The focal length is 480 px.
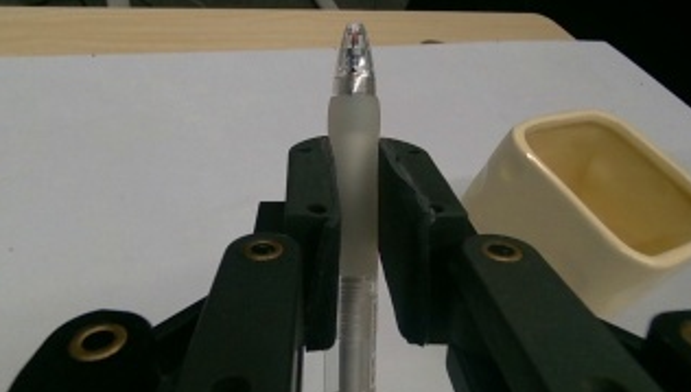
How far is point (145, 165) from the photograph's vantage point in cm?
28.5

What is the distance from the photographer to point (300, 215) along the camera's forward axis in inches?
3.04

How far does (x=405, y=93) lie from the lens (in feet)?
1.35

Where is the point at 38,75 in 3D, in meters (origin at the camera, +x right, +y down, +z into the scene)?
(-0.208, -0.081, 0.306)

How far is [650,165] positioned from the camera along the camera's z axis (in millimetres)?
237

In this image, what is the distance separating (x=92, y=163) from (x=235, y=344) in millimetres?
262

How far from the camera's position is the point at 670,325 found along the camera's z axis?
64 millimetres

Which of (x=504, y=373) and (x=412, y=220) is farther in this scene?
(x=412, y=220)

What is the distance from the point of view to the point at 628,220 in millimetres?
251

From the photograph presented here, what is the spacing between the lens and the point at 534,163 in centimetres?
20.4

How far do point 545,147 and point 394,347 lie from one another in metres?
0.13

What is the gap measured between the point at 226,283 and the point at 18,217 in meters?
0.23

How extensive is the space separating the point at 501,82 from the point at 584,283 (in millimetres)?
310

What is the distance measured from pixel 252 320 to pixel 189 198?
0.24 m

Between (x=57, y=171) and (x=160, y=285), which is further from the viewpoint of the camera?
(x=57, y=171)

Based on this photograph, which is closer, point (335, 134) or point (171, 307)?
point (335, 134)

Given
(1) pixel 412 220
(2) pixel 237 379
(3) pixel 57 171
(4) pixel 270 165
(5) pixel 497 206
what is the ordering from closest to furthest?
(2) pixel 237 379 → (1) pixel 412 220 → (5) pixel 497 206 → (3) pixel 57 171 → (4) pixel 270 165

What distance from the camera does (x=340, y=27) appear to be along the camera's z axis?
19.48 inches

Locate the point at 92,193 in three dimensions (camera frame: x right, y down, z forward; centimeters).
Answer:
(-14.4, -0.1, 26.2)

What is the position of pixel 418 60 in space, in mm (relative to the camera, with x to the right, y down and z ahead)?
(69, -130, 452)

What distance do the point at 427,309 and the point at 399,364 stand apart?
0.18 meters

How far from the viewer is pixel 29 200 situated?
0.25 metres

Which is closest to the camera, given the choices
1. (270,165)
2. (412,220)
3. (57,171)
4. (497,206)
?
(412,220)
